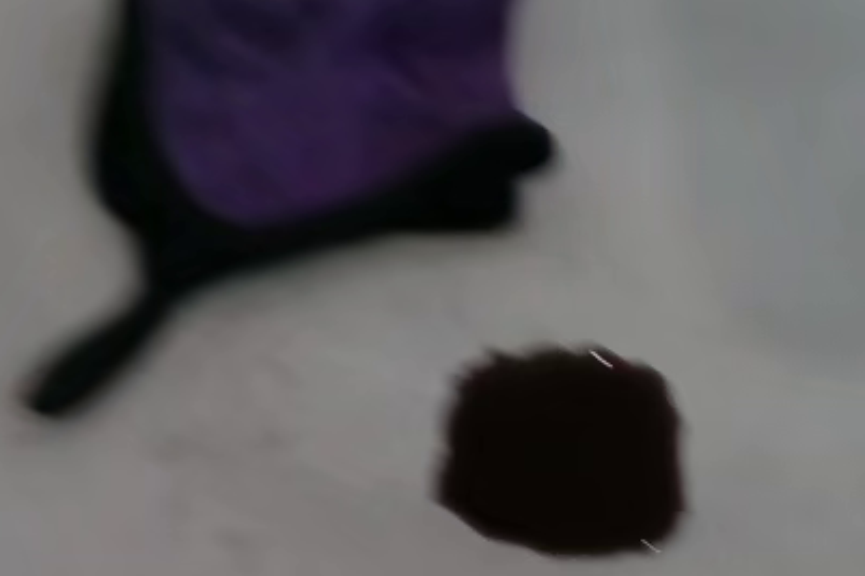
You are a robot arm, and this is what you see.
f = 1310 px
Operator: To move the view from the blotch over to the rag, should the camera pan left or right?
Robot: Left.
Operator: If a robot that mixes up left and right were told to grab the one on the left in this view, which of the rag or the blotch would it grab?
Robot: The blotch.
Operator: If the items were numbered upward starting from the bottom of the picture, which of the blotch or the rag gets the smaller number?
Robot: The blotch.
Operator: In a Cartesian frame with y pointing up over the image, would subtracting the y of the rag from the y of the blotch give a positive or negative number?
Robot: Negative.
